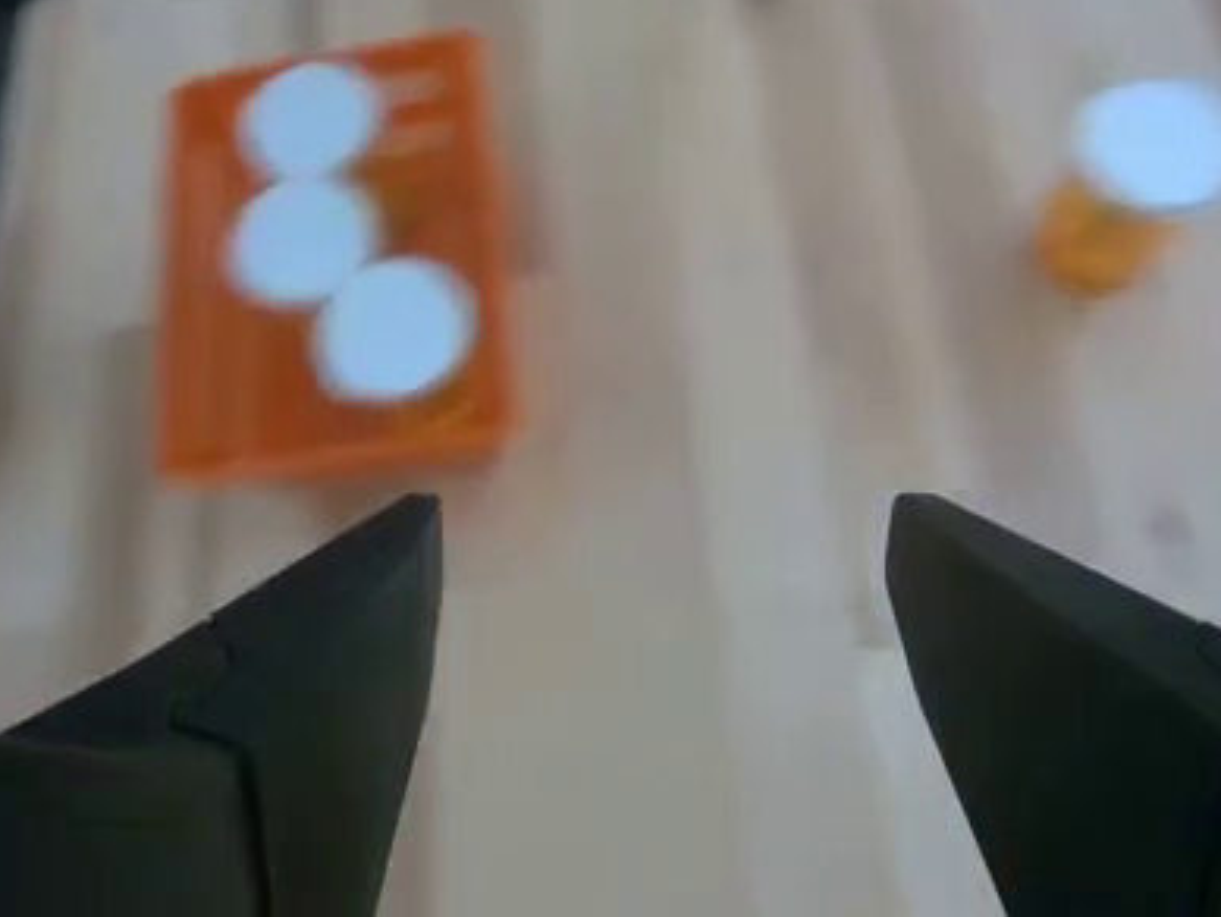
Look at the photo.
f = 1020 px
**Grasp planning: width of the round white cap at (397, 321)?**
Around 48 millimeters across.

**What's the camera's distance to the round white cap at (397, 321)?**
Close to 303 millimeters.

